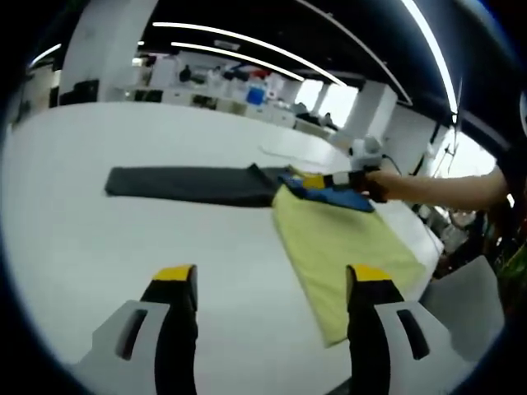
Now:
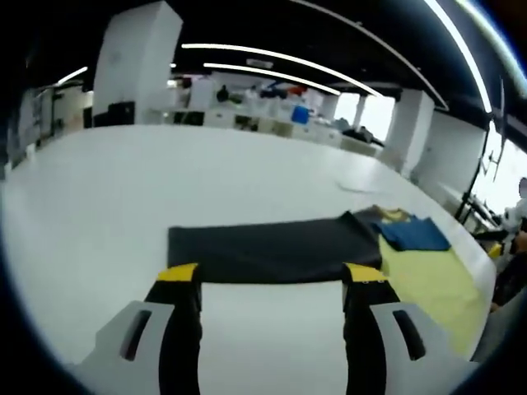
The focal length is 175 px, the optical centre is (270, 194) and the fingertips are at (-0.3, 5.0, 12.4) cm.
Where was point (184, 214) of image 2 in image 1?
[126, 161]
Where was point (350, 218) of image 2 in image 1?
[255, 168]
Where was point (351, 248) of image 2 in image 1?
[247, 187]
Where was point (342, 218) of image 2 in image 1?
[249, 168]
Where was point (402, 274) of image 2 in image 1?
[301, 217]
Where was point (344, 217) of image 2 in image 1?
[251, 168]
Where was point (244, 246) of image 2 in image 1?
[163, 178]
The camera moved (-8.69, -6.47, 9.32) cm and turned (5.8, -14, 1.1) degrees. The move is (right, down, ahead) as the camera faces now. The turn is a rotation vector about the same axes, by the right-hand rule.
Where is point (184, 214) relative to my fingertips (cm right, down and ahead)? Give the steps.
Match in image 1: (126, 161)
Lens distortion: too large to triangulate
Depth by eye ~ 24.8 cm
Right of the camera ~ -13.2 cm
Down from the camera ~ 3.1 cm
From the fingertips = (right, down, depth) - fingertips = (-13.2, 3.1, 24.8) - (-0.3, 5.0, 12.4) = (-12.9, -1.9, 12.4) cm
Between the fingers? no
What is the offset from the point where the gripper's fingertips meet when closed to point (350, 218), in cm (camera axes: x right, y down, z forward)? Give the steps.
Match in image 1: (255, 168)
Lens distortion: too large to triangulate
Depth by eye ~ 32.0 cm
Right of the camera ~ 15.9 cm
Down from the camera ~ 4.8 cm
From the fingertips = (right, down, depth) - fingertips = (15.9, 4.8, 32.0) - (-0.3, 5.0, 12.4) = (16.2, -0.2, 19.6) cm
Between the fingers? no
